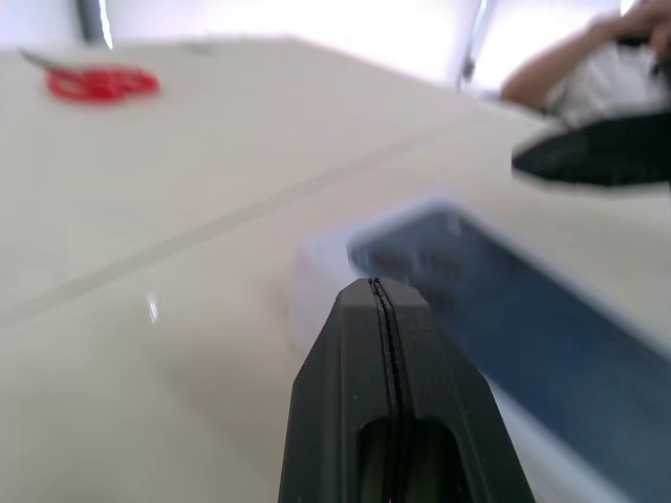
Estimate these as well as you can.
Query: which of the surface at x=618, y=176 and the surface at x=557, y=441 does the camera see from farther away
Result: the surface at x=618, y=176
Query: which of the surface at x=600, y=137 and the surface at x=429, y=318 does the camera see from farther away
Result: the surface at x=600, y=137
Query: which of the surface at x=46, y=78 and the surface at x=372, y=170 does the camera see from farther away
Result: the surface at x=46, y=78
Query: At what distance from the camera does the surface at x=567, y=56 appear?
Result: 86.5 centimetres
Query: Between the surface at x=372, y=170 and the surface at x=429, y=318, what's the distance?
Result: 24.8 centimetres
